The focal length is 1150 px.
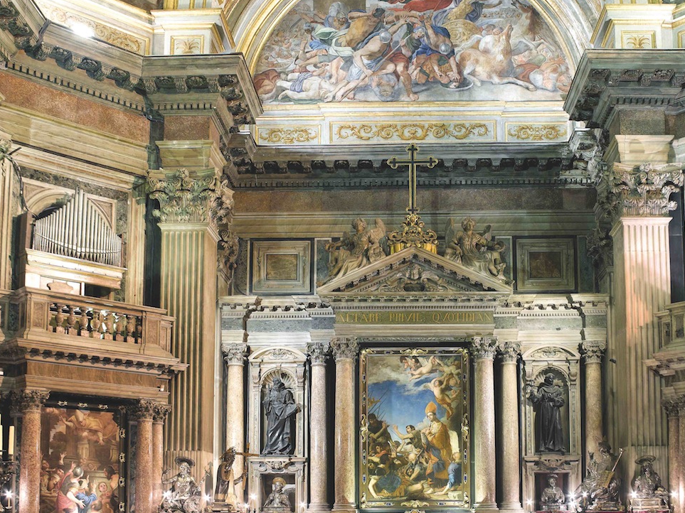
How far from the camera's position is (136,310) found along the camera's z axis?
21570 mm

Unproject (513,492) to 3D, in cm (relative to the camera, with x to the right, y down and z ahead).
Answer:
(363, 503, 2418)

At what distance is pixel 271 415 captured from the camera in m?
25.5

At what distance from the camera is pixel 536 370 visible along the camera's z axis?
2527 centimetres

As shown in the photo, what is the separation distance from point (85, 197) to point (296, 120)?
6.89 meters

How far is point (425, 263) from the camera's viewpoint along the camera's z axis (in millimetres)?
24773

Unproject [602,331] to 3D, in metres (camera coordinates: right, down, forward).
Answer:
(5.72, 1.65, 24.92)

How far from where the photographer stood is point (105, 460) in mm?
21149

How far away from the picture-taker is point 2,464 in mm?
18876

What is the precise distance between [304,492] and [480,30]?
38.5ft

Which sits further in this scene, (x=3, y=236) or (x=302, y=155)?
(x=302, y=155)

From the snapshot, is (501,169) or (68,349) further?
(501,169)

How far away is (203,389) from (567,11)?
12235 mm

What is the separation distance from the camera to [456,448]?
24.4 metres

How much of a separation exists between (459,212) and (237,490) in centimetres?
832

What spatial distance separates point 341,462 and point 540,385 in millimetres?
4800

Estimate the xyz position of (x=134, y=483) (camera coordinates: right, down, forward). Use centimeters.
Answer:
(-384, 420, 2140)

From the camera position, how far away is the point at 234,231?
27.2 meters

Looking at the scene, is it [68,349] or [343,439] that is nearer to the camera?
[68,349]

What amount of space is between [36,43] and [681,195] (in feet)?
41.7

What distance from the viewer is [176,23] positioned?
24.1m
